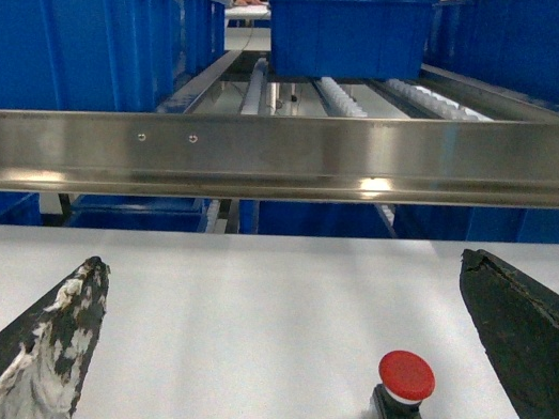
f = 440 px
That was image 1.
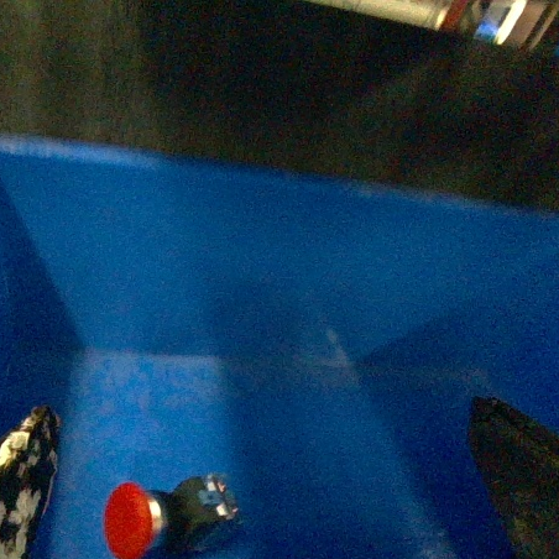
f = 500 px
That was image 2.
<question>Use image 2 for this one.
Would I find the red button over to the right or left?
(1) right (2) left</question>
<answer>2</answer>
